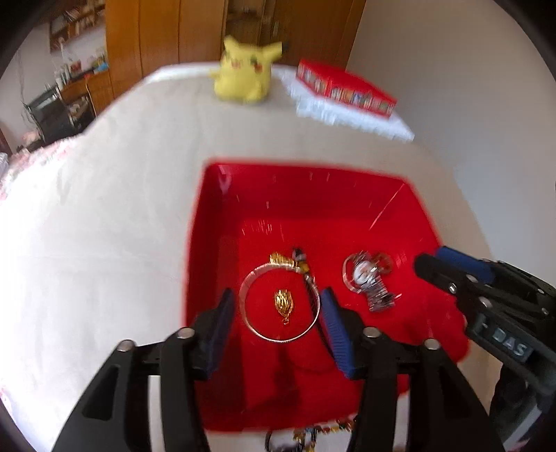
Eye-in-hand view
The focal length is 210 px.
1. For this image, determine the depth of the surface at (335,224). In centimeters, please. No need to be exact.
The surface at (335,224) lies at roughly 26 cm from the camera.
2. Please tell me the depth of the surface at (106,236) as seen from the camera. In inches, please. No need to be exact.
Looking through the camera, the surface at (106,236) is about 8 in away.
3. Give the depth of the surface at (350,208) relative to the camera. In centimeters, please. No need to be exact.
Looking through the camera, the surface at (350,208) is about 27 cm away.
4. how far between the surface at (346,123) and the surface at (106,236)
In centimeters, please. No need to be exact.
Going straight from the surface at (346,123) to the surface at (106,236) covers 52 cm.
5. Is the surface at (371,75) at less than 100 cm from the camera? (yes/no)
No.
